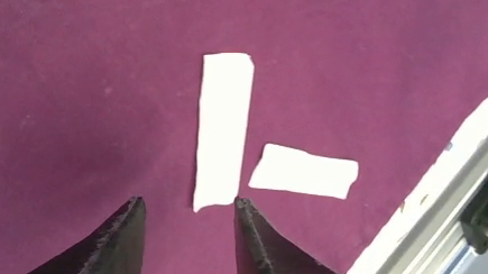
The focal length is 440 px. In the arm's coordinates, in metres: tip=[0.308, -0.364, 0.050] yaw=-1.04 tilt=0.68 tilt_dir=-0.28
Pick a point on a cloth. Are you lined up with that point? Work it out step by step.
Cloth: at (42, 2)
Where the gripper would land if lowered vertically: (150, 163)
Gap right in the picture ≈ -0.034 m
Gap up in the picture ≈ 0.064 m
Picture right, in the arm's axes = (cos(yaw), sin(yaw)) = (cos(-1.04), sin(-1.04)) = (0.506, -0.862)
Picture up, in the arm's axes = (-sin(yaw), cos(yaw)) = (0.862, 0.506)
Move = gap right · picture right + gap up · picture up = -0.034 · (0.506, -0.862) + 0.064 · (0.862, 0.506) = (0.038, 0.062) m
Target = tip + move = (0.308, -0.364) + (0.038, 0.062) = (0.346, -0.302) m
Distance to move = √(0.038² + 0.062²) = 0.073 m
Lined up (within 0.02 m)? 0.073 ≥ 0.02, so no
